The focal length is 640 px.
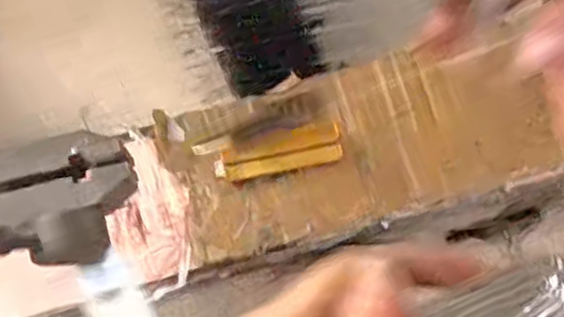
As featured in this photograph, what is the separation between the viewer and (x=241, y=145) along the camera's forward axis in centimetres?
38.8

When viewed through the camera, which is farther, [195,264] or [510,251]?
[510,251]

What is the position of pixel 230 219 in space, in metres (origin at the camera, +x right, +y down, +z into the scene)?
(-0.031, 0.036, 0.381)

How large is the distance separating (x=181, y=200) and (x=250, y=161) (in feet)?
0.160

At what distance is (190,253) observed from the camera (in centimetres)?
37.8

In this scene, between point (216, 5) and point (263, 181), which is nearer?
point (263, 181)

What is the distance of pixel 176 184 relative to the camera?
394 mm

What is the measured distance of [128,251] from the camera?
1.254 ft

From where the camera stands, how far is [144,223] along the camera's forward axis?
389 mm

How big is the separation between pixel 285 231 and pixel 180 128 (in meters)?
0.090

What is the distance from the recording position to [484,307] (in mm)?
398

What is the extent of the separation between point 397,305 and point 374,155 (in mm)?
184

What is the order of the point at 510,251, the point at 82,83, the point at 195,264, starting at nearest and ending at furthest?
the point at 195,264
the point at 510,251
the point at 82,83

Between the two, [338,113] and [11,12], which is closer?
[338,113]

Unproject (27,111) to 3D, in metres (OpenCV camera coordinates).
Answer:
(-0.180, -0.033, 0.456)

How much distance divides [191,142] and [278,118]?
55mm

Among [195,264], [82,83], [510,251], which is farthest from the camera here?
[82,83]

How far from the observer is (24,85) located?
0.463m

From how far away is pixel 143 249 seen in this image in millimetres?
382

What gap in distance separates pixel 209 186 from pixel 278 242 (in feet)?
0.177

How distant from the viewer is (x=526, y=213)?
1.378 feet

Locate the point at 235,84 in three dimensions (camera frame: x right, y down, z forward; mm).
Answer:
(-31, -49, 423)

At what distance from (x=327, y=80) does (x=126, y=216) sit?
14.9cm
